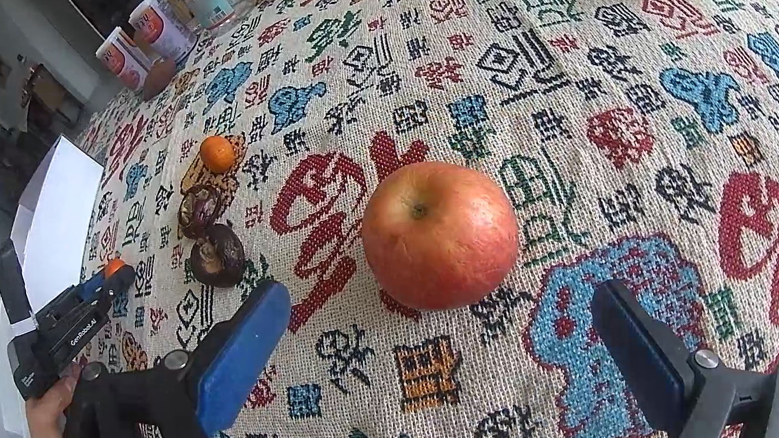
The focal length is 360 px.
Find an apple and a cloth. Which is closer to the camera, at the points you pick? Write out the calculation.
Apple: at (438, 224), depth ≈ 12.8 cm
Cloth: at (693, 148), depth ≈ 16.8 cm
Compare the depths: 12.8 < 16.8
Answer: apple
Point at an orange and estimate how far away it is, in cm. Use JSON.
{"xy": [216, 150], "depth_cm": 24.5}
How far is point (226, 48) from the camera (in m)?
0.383
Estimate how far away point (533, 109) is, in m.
0.207
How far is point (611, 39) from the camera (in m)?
0.220
